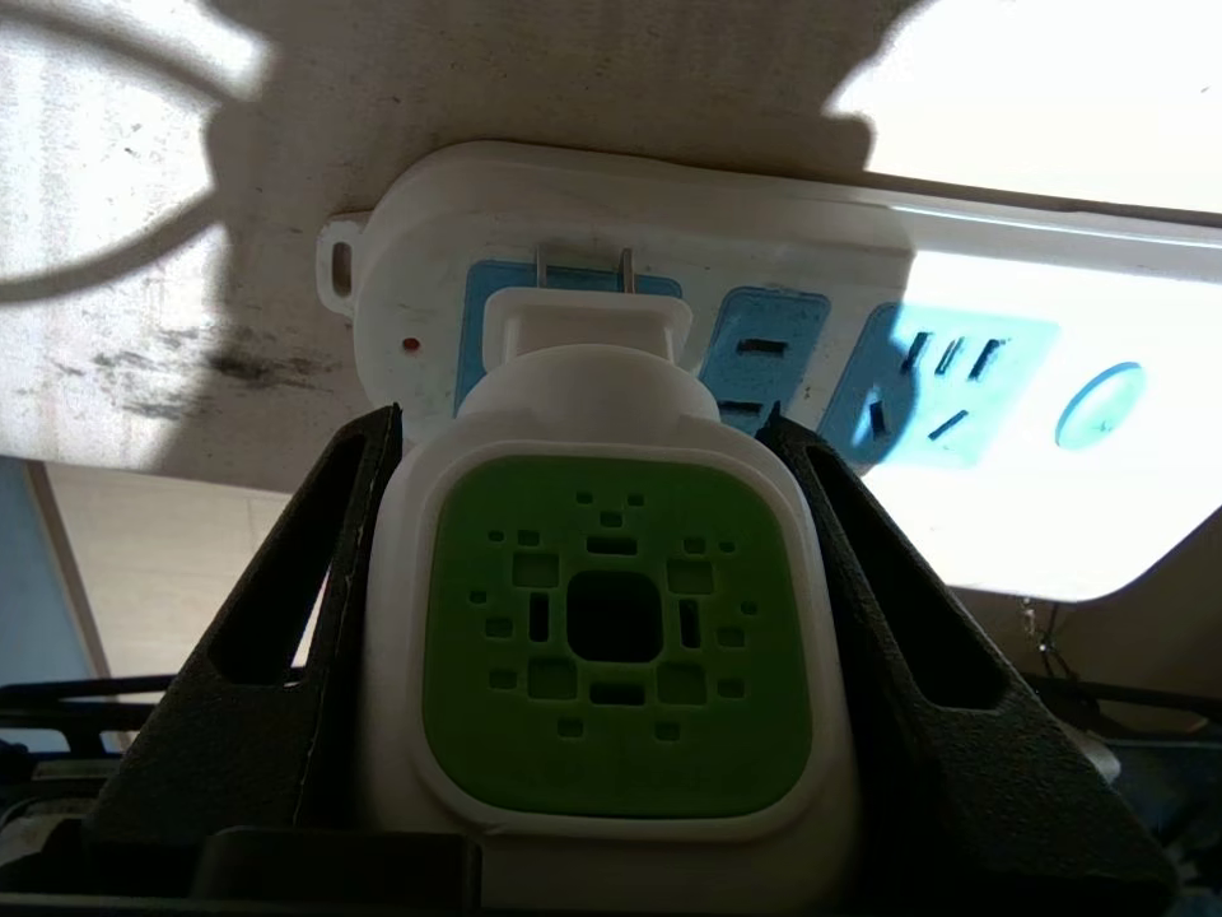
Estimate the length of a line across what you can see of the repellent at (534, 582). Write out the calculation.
Actual size: about 4.8 cm
Edges: (368, 582), (825, 582)
Size in the image = 825 - 368 = 457 px
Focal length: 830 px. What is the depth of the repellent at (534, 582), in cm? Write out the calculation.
Distance from the camera = focal length * actual size / size in the image = 830 * 4.8 / 457 = 8.7 cm
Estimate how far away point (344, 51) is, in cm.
14.2
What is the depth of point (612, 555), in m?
0.09
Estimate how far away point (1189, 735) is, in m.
0.44
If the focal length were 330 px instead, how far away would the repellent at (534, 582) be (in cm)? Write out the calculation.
Distance from the camera = focal length * actual size / size in the image = 330 * 4.8 / 457 = 3.5 cm
